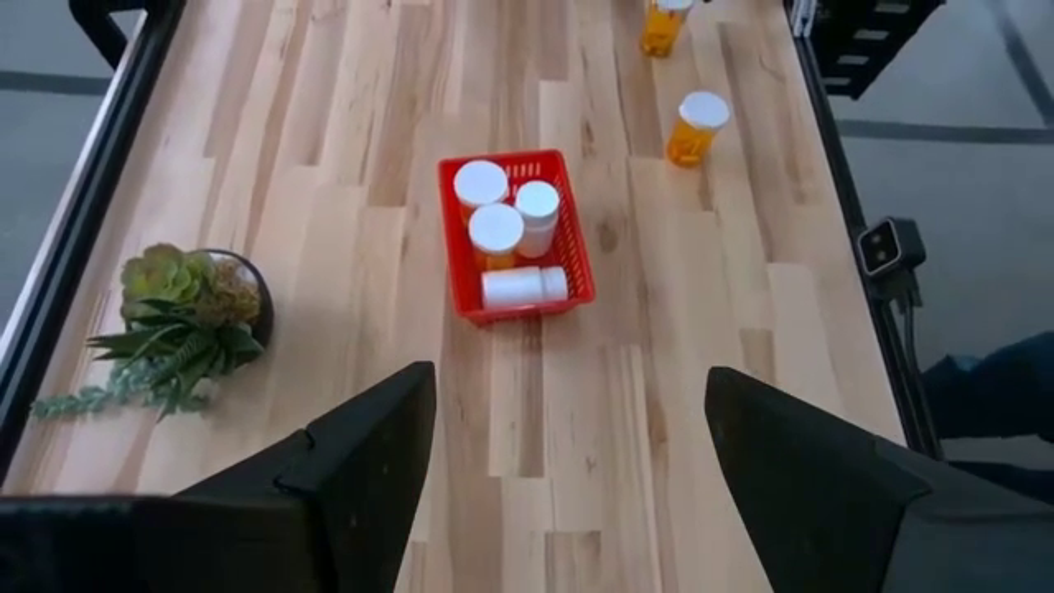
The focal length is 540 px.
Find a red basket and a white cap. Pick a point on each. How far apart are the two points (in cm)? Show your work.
Red basket: at (536, 165), depth ≈ 48.9 cm
White cap: at (481, 180), depth ≈ 45.4 cm
Gap across the image ≈ 5.1 cm
Depth gap = 48.9 − 45.4 = 3.5 cm
Straight-line distance = √(gap across the image² + depth gap²) = √(5.1² + 3.5²) = 6.2 cm
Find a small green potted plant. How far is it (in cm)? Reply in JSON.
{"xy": [195, 297], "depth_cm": 37.0}
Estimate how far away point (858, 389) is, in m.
0.476
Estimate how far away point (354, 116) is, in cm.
55.8
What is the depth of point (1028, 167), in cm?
174.5
